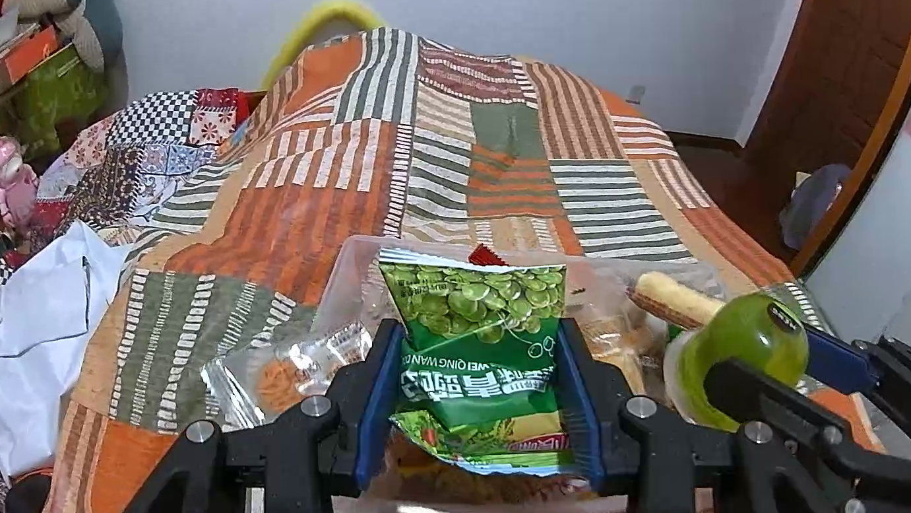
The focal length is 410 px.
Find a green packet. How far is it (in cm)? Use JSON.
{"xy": [478, 403], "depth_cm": 9.3}
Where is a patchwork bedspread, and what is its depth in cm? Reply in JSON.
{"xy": [386, 132], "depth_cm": 45.9}
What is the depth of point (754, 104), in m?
1.850
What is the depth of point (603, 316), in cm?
21.2
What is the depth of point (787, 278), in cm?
33.6
